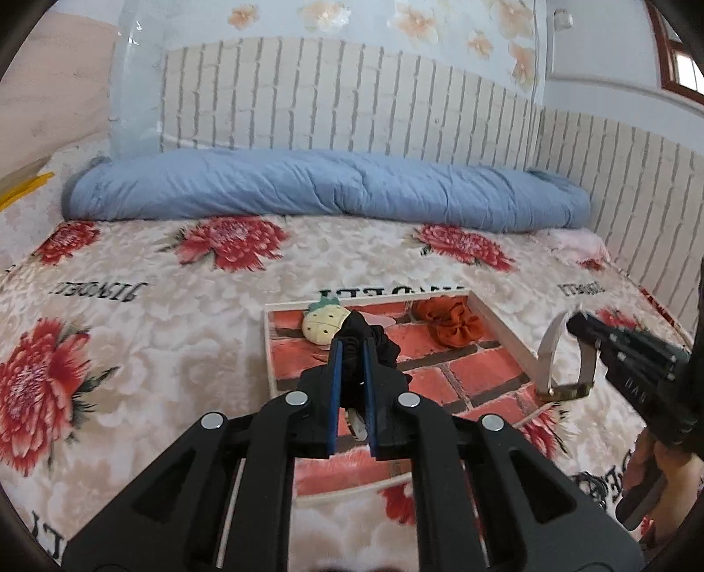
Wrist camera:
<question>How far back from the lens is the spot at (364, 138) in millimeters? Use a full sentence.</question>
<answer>Measured from the camera, the spot at (364, 138) is 1020 mm away.</answer>
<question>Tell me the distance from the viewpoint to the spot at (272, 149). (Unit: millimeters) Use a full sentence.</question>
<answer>As far as I can tell, the spot at (272, 149) is 884 mm from the camera.</answer>
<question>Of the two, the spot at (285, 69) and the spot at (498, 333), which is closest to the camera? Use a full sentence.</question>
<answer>Depth-wise, of the spot at (285, 69) and the spot at (498, 333), the nearer is the spot at (498, 333).</answer>
